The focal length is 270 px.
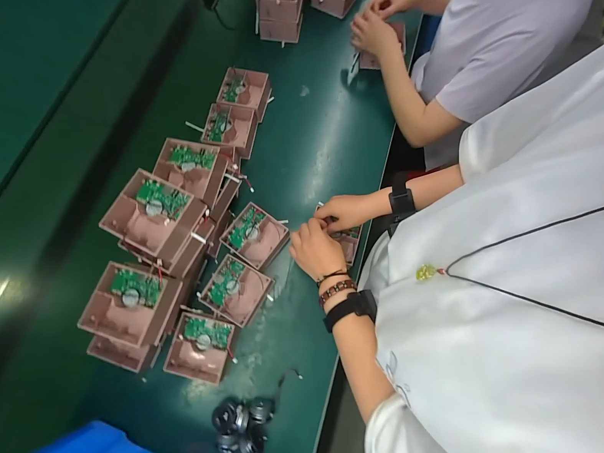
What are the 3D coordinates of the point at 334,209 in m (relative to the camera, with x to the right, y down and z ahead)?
(0.056, -0.030, 0.467)

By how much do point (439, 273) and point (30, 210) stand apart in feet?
3.175

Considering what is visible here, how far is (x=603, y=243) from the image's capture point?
0.154 meters

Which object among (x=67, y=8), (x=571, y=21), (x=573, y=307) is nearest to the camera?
(x=573, y=307)

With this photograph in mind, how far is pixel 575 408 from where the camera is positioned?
0.421 ft

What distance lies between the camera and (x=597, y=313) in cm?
14.2

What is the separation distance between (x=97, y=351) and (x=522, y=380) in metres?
0.595

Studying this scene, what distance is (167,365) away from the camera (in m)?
0.466

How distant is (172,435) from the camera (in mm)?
463

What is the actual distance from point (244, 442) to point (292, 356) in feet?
0.493

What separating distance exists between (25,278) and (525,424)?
1.021 m

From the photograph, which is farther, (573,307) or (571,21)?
(571,21)

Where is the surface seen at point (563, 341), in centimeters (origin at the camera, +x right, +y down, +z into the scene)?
(14.1, 6.2, 14.5)

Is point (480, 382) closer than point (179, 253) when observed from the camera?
Yes

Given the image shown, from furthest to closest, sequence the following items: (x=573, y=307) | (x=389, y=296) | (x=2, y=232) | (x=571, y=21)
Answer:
(x=2, y=232) > (x=571, y=21) > (x=389, y=296) > (x=573, y=307)

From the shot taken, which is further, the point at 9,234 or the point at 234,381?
the point at 9,234

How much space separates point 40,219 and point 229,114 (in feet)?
1.978

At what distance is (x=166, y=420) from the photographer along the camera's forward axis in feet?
1.545

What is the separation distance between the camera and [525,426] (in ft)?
0.458

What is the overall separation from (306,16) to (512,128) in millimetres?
680

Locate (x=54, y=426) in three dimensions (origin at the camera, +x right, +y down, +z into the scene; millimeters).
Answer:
(-545, 441, 592)

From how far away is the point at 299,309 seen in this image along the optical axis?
53.6 cm

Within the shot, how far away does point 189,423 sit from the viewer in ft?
1.557
